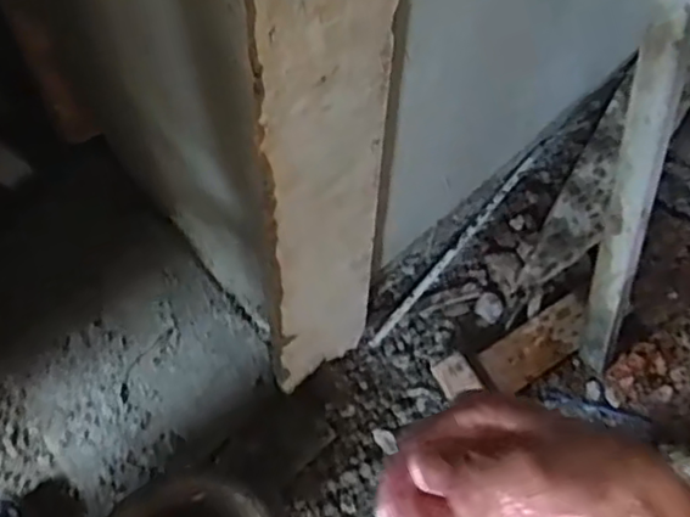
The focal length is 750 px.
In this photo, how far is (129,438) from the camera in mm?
1480

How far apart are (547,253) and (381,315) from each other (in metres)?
0.365

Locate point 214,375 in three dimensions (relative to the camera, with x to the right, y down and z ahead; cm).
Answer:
(-25.5, 21.6, 149.9)

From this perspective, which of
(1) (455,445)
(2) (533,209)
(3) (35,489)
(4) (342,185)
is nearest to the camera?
(1) (455,445)

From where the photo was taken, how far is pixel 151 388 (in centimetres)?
150.4

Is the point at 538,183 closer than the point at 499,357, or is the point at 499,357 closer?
the point at 499,357

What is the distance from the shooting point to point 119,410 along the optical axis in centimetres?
149.4

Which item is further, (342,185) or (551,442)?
(342,185)

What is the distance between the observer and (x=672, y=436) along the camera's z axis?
1502 mm

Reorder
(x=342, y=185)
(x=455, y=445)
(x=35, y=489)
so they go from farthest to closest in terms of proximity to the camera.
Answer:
(x=35, y=489), (x=342, y=185), (x=455, y=445)

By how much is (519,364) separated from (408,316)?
0.760ft

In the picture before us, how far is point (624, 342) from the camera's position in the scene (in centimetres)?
152.6

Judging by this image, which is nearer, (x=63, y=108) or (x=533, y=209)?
(x=63, y=108)

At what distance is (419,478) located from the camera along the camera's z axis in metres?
0.387

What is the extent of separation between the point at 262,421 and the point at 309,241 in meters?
0.579

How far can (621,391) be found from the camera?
59.74 inches

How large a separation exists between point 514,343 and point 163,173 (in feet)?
2.502

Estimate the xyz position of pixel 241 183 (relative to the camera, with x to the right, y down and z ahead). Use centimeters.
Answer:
(-12.6, -9.4, 89.7)

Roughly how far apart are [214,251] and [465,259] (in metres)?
0.569

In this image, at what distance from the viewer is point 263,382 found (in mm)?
1486

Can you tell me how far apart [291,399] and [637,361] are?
2.165 ft

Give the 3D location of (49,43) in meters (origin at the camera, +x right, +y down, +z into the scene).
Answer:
(-0.534, -0.387, 1.281)

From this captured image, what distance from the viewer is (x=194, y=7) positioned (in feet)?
2.296
